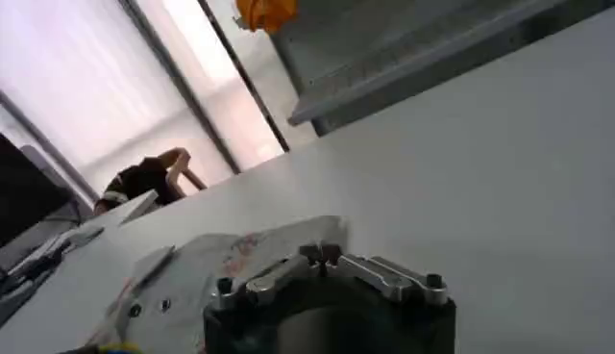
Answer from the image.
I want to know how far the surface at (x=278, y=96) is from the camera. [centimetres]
It's roughly 173.1 centimeters from the lens.
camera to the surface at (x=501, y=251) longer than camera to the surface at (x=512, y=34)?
No
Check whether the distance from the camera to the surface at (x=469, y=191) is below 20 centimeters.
No
